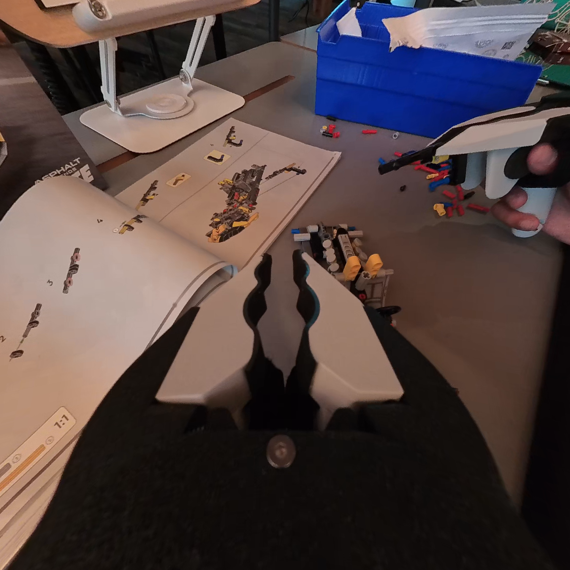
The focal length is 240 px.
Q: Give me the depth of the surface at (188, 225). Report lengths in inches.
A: 10.2 inches
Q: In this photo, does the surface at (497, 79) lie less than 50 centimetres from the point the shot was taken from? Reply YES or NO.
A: YES
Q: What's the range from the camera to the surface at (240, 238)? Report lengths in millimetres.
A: 252 millimetres
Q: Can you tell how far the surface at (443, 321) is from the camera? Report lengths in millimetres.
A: 216 millimetres
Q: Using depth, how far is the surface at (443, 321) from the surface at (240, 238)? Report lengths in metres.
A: 0.210 metres
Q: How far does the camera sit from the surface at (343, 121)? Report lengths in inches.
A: 15.8 inches
